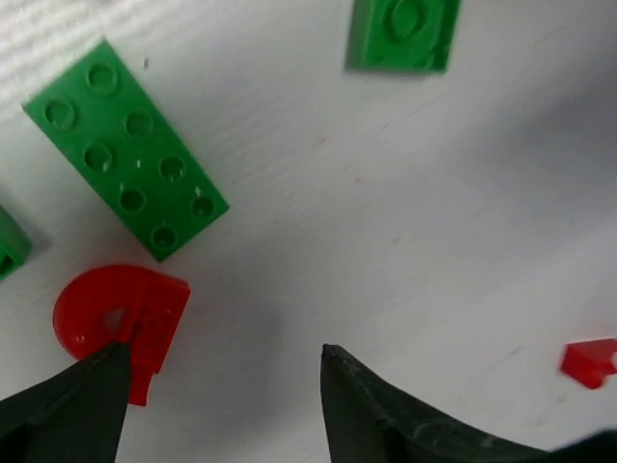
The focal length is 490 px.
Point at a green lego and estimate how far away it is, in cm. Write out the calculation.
Position in the image: (97, 116)
Edge pixels: (64, 74), (195, 234)
Span in the image = √((195 − 64)² + (234 − 74)²) = 207 px
True span ≈ 6.1 cm
Distance = focal length × true span ÷ span in the image = 490 × 6.1 ÷ 207 = 14.4 cm
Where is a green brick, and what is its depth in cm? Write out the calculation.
Position in the image: (404, 36)
Edge pixels: (351, 31), (452, 36)
Span in the image = √((452 − 351)² + (36 − 31)²) = 101 px
True span ≈ 3.3 cm
Distance = focal length × true span ÷ span in the image = 490 × 3.3 ÷ 101 = 16.0 cm
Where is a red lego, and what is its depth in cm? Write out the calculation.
Position in the image: (131, 304)
Edge pixels: (57, 303), (168, 346)
Span in the image = √((168 − 57)² + (346 − 303)²) = 119 px
True span ≈ 4.1 cm
Distance = focal length × true span ÷ span in the image = 490 × 4.1 ÷ 119 = 16.9 cm
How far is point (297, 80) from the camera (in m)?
0.162
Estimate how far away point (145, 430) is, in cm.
20.4
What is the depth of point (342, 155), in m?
0.176
